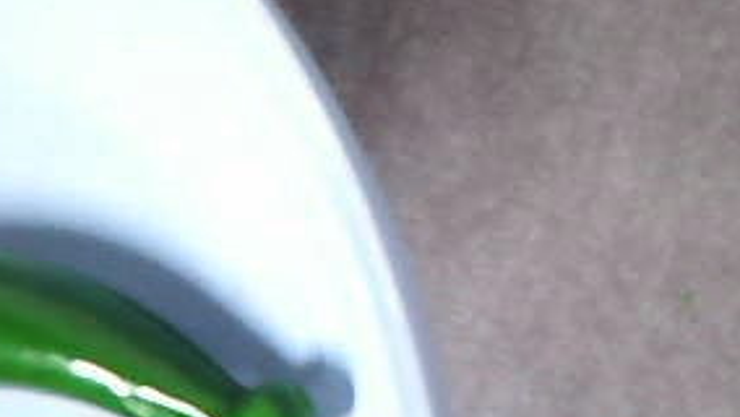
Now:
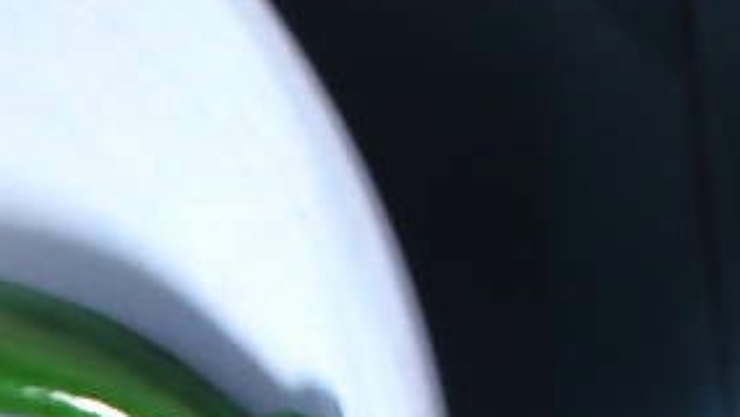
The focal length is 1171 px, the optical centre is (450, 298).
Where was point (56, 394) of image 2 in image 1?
moved
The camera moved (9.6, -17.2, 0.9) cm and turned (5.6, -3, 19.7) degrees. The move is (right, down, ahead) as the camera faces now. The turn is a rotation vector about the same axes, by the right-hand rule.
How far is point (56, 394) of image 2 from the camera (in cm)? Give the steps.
Match in image 1: it moved, so can't triangulate
Depth: about 16.2 cm
